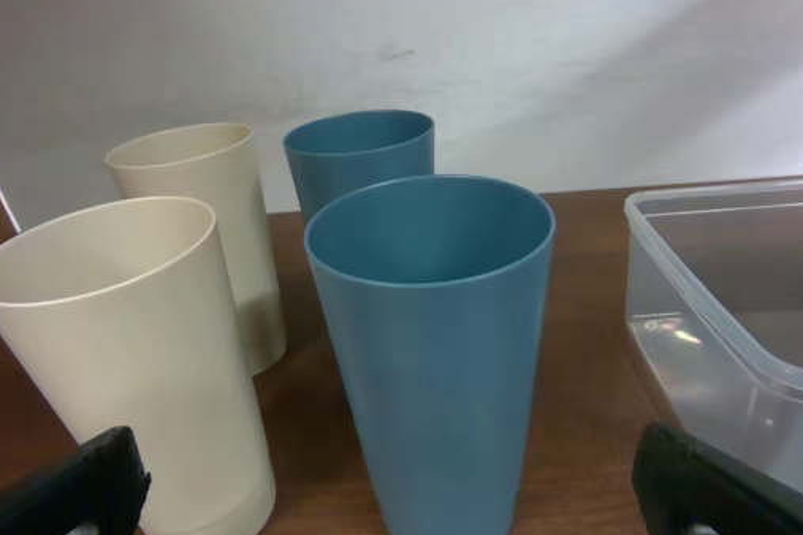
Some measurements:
Determine if the container at (738, 244) is positioned left of the end effector.
(1) No (2) Yes
1
Going 0.22 m along the direction the fingers point: short of the tall blue plastic cup at (430, 244) still?
(1) Yes (2) No
2
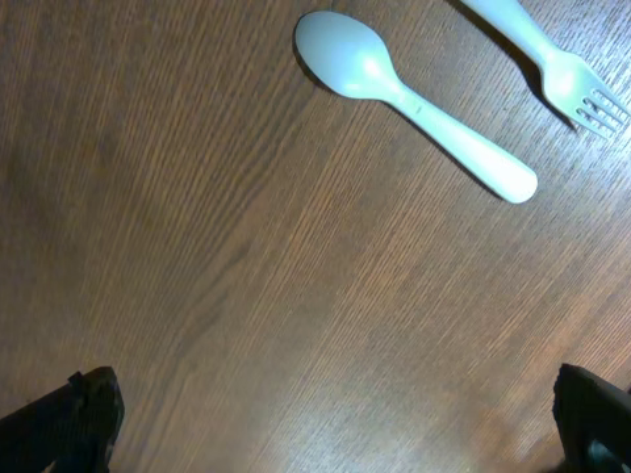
Determine if the fork at (577, 92) is positioned left of the end effector.
(1) No (2) Yes
1
Going 0.3 m along the direction the fingers point: short of the fork at (577, 92) still?
(1) Yes (2) No
2
